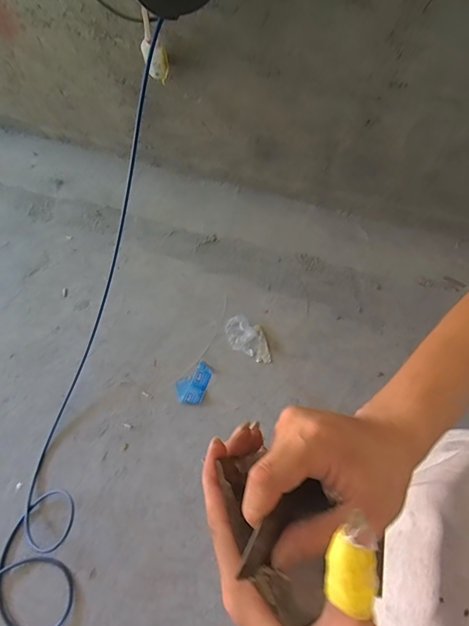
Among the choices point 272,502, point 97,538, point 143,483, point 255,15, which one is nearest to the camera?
point 272,502

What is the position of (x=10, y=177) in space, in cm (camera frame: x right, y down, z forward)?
(-106.9, -64.5, 174.8)

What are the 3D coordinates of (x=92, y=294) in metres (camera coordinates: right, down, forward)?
(-0.605, -0.079, 1.553)

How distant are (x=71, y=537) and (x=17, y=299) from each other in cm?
93.1

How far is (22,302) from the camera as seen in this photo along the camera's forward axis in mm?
1519

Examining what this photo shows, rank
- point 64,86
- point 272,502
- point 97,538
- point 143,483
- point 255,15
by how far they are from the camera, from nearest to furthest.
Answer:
point 272,502 < point 255,15 < point 97,538 < point 143,483 < point 64,86

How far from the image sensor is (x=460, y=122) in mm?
1224

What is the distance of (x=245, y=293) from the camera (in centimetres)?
155.2

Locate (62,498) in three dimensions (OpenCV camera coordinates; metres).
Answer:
(-0.578, 0.623, 1.230)

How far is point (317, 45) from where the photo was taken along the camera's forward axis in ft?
3.537

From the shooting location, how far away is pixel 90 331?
4.854 ft

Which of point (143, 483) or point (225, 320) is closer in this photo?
point (143, 483)

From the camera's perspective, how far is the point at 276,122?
1376 millimetres

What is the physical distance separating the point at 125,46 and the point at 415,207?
1267 mm

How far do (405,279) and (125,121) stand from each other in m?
1.374

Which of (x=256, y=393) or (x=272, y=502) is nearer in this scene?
(x=272, y=502)

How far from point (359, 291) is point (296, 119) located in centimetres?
72.4

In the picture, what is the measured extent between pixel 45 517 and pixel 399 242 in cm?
172.9

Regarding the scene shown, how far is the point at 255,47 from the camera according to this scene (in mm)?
1141

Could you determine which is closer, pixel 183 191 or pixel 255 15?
pixel 255 15

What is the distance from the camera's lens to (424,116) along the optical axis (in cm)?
122.2

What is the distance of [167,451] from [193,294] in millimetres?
622

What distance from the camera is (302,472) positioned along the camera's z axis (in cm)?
21.2
